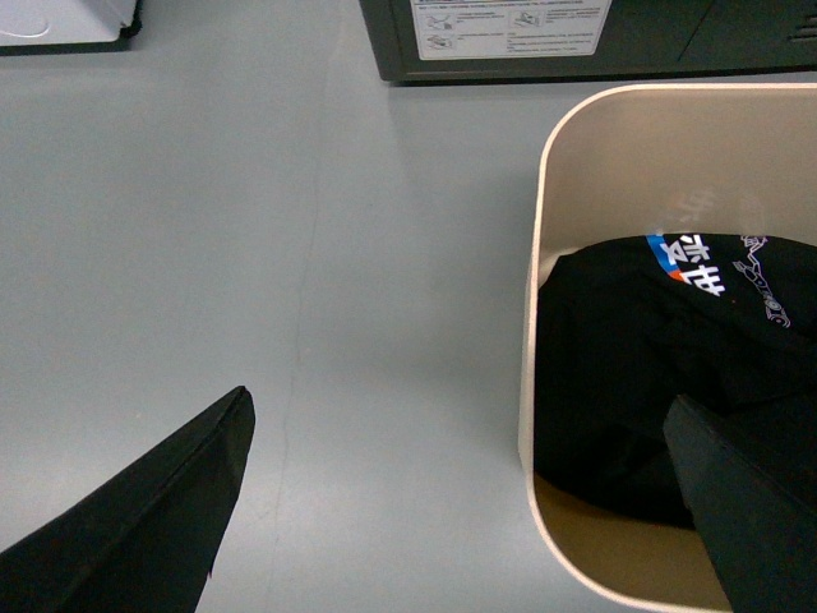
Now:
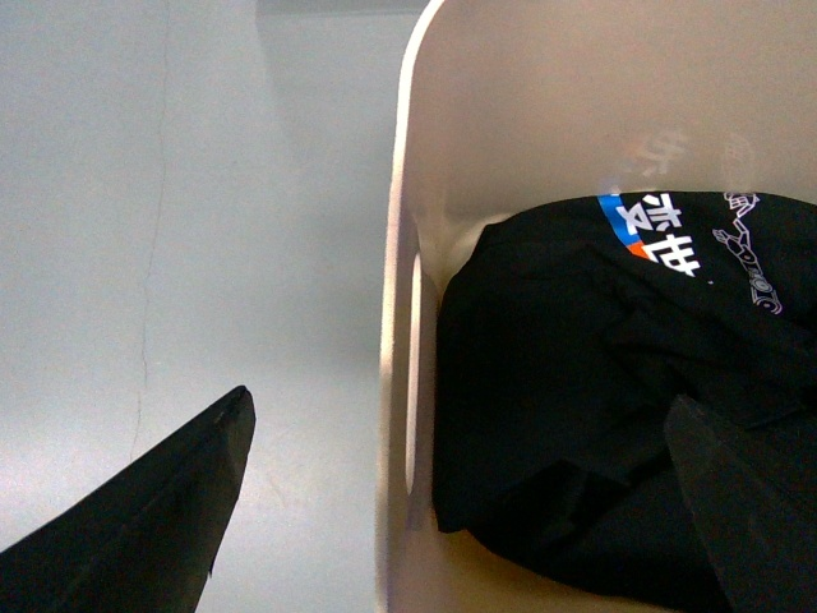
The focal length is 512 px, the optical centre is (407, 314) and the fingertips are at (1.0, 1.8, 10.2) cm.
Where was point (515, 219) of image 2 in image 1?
[582, 251]
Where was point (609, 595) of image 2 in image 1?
[648, 520]
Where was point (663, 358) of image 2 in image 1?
[694, 352]
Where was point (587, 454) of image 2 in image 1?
[634, 420]
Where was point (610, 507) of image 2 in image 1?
[654, 457]
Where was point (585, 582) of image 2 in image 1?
[629, 511]
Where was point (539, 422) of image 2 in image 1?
[601, 395]
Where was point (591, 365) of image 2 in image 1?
[640, 357]
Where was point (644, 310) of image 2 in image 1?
[681, 319]
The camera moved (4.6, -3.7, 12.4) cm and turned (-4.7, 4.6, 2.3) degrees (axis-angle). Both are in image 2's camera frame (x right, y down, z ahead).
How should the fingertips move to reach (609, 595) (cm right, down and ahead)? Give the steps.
Match in image 1: (648, 520)
Lens distortion: small
Corrected for the turn = (648, 520) rotated by (4.7, -4.6, -2.3) degrees = (600, 458)
Disparity in y = 458 - 595 = -137 px
Pixels from centre = 458 - 314 = 144 px
Depth = (focal length * move down - pixels from centre * move ahead) / disparity = (512 * (-3.7) - 144 * 12.4) / (-137) = (-1894.4 - 1785.6) / (-137) = -3680 / (-137) = 26.9 cm
Right of the camera ≈ 10.7 cm
Down from the camera ≈ 15.0 cm
Offset = (right, down, depth) - fingertips = (10.7, 15.0, 26.9) - (1.0, 1.8, 10.2) = (9.7, 13.2, 16.7) cm
Is that point where the fingertips would close? no
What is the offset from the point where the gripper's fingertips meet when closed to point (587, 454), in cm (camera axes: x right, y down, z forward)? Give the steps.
Match in image 1: (634, 420)
Lens distortion: small
Corrected for the turn = (634, 420) rotated by (4.7, -4.6, -2.3) degrees = (587, 366)
Disparity in y = 366 - 454 = -88 px
Pixels from centre = 366 - 314 = 52 px
Depth = (focal length * move down - pixels from centre * move ahead) / disparity = (512 * (-3.7) - 52 * 12.4) / (-88) = (-1894.4 - 644.8) / (-88) = -2539.2 / (-88) = 28.9 cm
Right of the camera = (x - centre x) * depth / focal length = (587 - 407) * 28.9 / 512 = 10.2 cm
Down from the camera = (y - centre y) * depth / focal length = (454 - 314) * 28.9 / 512 = 7.9 cm
Offset = (right, down, depth) - fingertips = (10.2, 7.9, 28.9) - (1.0, 1.8, 10.2) = (9.2, 6.1, 18.7) cm
Is that point where the fingertips would close? no
